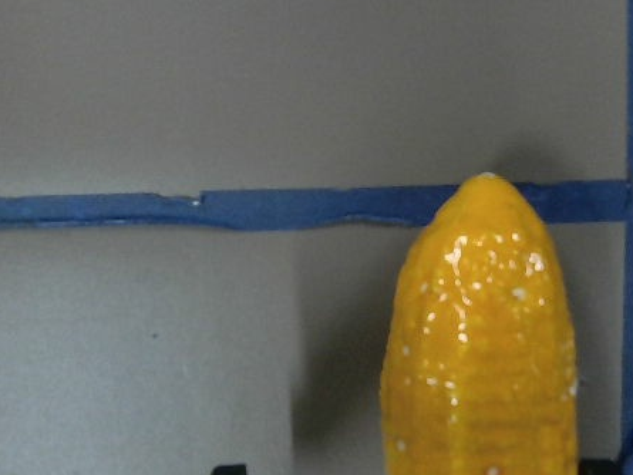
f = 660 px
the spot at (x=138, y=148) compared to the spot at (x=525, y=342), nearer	the spot at (x=525, y=342)
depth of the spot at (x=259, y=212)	0.162 m
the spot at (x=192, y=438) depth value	0.170 m
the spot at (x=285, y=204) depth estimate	0.161 m
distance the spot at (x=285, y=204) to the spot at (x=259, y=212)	0.007 m
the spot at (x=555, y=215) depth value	0.155 m
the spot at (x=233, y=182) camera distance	0.161 m
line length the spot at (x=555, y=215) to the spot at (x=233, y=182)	0.078 m
